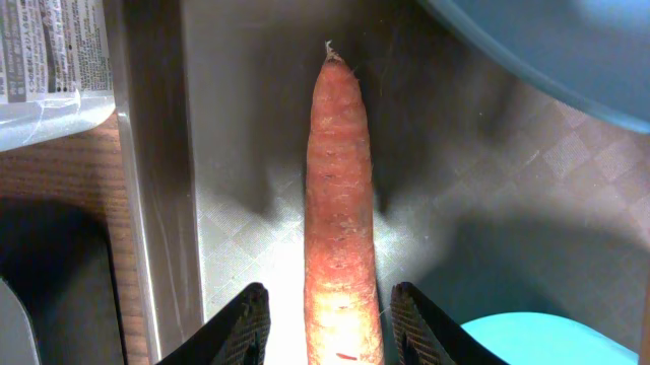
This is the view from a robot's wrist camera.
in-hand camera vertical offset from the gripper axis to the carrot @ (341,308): Down by 6 millimetres.
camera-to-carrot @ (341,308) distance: 100 millimetres.
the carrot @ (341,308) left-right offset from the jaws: Right by 5 millimetres.
